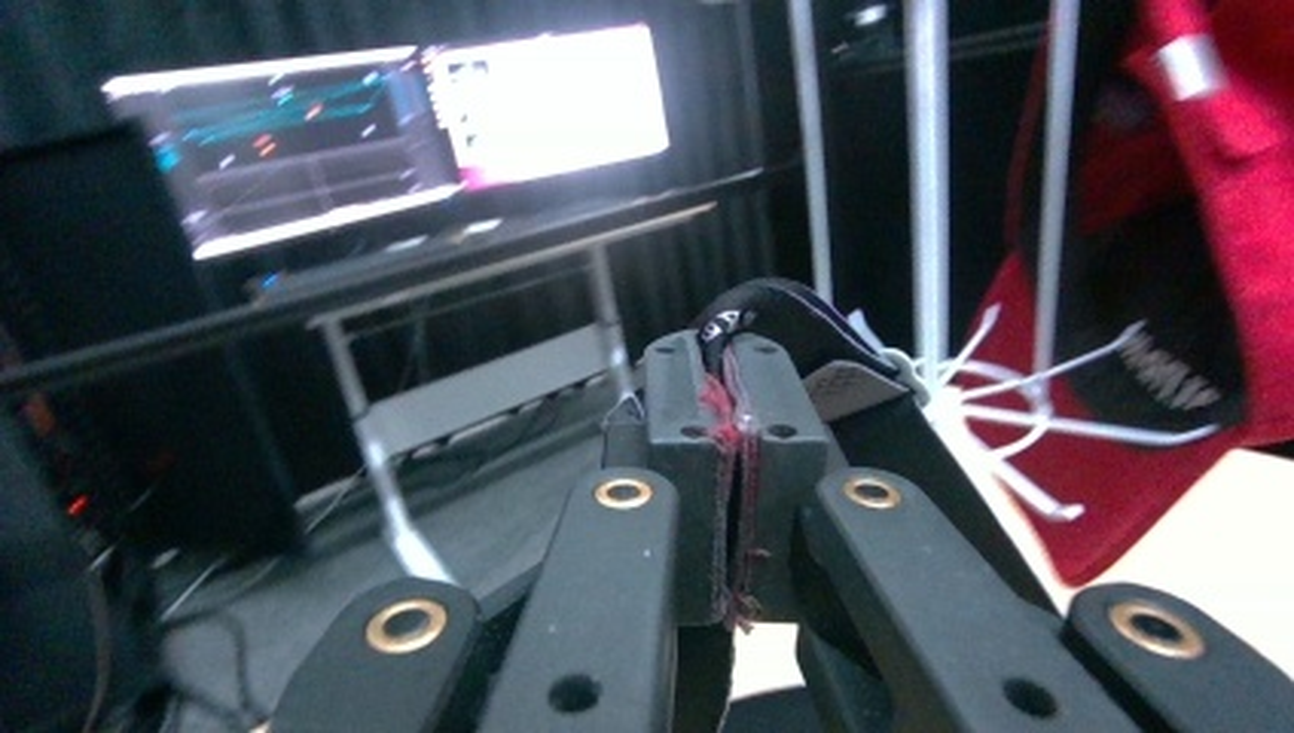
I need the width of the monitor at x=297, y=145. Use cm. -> roughly 36 cm
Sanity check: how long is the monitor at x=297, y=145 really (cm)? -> roughly 57 cm
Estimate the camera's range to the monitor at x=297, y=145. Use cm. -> roughly 143 cm
